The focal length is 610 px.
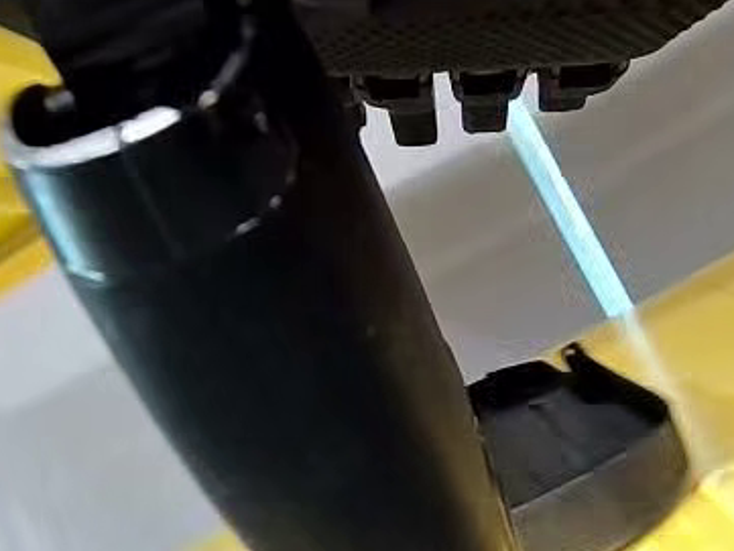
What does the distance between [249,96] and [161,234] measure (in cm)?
1.3

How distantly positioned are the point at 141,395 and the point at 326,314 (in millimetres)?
21

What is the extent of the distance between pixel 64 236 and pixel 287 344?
0.020 m

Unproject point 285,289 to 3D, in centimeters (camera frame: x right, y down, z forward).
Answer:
(-0.7, 0.1, 5.5)

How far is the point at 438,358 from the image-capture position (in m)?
0.068

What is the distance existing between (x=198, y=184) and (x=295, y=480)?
0.098 feet

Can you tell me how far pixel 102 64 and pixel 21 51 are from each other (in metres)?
0.202

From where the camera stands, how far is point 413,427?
64 millimetres

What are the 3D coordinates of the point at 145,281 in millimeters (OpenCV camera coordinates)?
(-18, 1, 53)

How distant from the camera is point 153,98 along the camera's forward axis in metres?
0.051

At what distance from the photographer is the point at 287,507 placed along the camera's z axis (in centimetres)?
6.2

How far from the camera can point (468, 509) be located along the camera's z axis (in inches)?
2.74

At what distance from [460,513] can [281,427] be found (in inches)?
0.99

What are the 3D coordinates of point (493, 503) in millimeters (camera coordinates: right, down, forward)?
(15, 28, 73)

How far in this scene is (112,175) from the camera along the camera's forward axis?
0.164ft

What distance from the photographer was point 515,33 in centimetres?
6.4

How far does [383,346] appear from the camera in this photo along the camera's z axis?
61 millimetres

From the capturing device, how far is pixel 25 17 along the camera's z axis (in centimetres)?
5.5
